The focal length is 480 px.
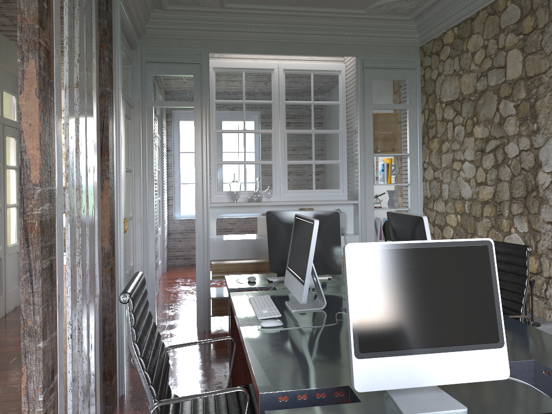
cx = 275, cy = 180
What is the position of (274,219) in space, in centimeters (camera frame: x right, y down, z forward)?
(-1, 26, 310)

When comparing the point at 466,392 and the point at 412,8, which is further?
the point at 412,8

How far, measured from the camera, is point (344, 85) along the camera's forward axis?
5.14 meters

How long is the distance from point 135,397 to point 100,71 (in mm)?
2104

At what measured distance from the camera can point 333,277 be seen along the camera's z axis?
331 centimetres

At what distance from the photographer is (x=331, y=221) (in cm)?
300

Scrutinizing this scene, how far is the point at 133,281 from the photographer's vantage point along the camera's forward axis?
1866 mm

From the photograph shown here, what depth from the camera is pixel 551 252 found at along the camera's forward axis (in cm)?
314

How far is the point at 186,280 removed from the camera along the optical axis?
22.8 feet

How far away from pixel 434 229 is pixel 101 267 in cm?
318

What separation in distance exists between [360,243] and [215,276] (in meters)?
3.33

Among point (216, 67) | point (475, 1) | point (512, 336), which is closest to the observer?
point (512, 336)

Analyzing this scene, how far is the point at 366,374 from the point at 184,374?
2.51 m

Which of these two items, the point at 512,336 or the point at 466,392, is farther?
the point at 512,336

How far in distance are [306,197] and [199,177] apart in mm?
1190

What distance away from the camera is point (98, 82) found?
2.87 metres

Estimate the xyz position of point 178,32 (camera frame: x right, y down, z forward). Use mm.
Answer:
(-913, -1384, 4455)

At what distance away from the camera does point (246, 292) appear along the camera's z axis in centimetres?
290

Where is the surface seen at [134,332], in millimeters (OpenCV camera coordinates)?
(-493, 529, 1662)

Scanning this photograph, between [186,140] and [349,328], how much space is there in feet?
24.0

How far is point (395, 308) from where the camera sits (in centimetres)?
140

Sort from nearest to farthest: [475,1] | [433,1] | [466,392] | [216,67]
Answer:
[466,392] < [475,1] < [433,1] < [216,67]

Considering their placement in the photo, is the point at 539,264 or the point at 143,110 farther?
the point at 143,110
